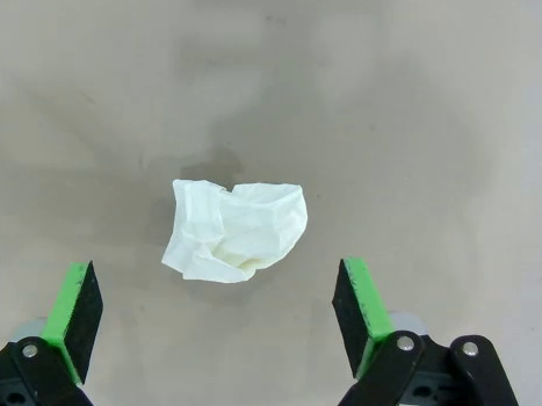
1. width of the paper?
5.0 cm.
